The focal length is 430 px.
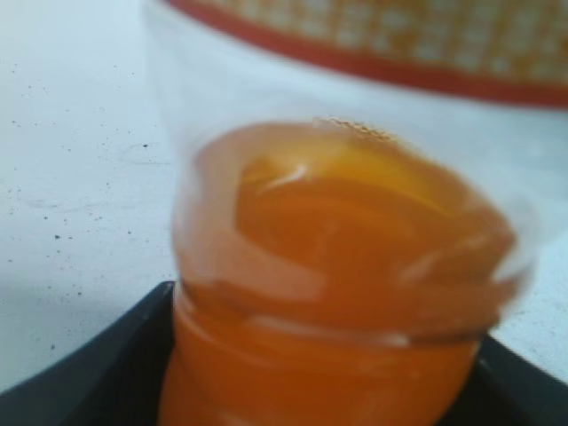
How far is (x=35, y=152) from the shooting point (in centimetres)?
23.9

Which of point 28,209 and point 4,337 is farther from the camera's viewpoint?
point 28,209

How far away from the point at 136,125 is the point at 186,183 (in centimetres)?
6.4

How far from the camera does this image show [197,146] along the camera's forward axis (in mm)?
266

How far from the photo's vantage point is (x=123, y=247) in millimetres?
203

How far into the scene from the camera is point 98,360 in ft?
0.249

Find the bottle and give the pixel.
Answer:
[336, 293]

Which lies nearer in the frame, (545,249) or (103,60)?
(545,249)

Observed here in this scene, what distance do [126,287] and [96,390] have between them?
12.4 centimetres

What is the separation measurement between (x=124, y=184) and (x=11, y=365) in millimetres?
104

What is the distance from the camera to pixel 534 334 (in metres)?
0.184

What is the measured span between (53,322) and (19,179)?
0.294 ft

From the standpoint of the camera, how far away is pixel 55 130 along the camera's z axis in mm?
255

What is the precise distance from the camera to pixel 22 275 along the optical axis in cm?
18.2

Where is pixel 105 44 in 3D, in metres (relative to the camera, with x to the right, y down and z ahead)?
(-0.142, -0.122, 0.344)

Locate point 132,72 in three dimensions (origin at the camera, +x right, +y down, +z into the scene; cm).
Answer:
(-11.4, -9.5, 32.4)

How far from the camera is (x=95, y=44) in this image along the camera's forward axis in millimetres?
341

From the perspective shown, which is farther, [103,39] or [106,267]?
[103,39]
